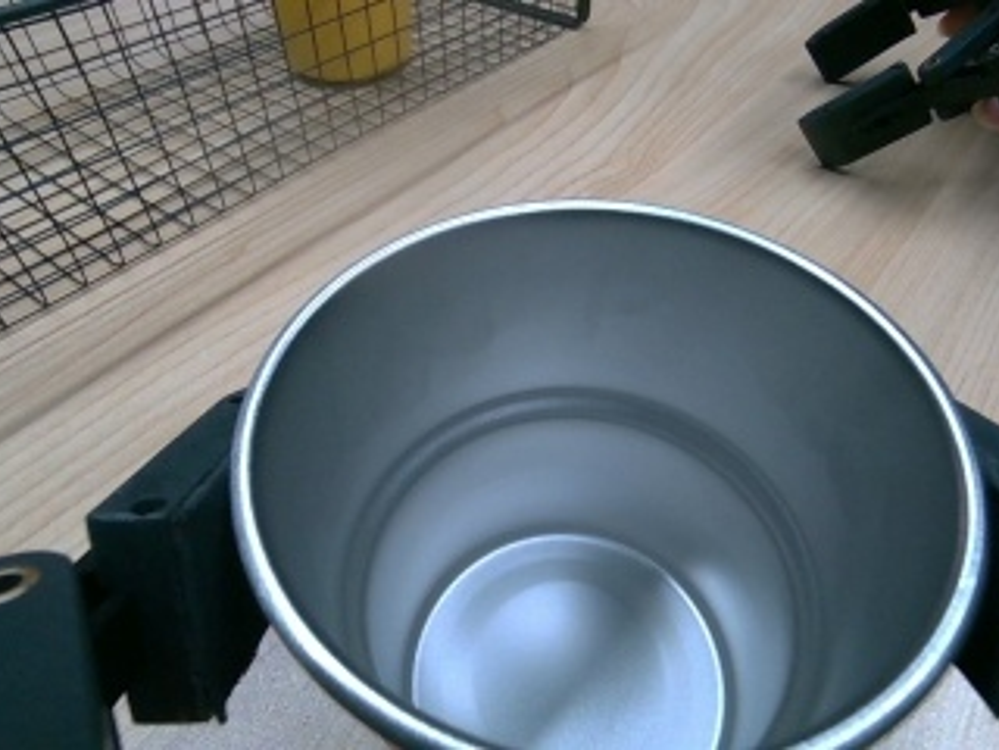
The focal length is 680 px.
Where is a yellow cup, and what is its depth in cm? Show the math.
Pixel: (348, 42)
Edges: (285, 42), (413, 42)
Size in the image = 413 − 285 = 128 px
True size ≈ 5.8 cm
Depth = focal length × true size / size in the image = 680 × 5.8 / 128 = 30.8 cm
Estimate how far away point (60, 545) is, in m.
0.157
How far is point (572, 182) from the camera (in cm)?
26.1
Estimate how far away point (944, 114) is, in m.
0.230
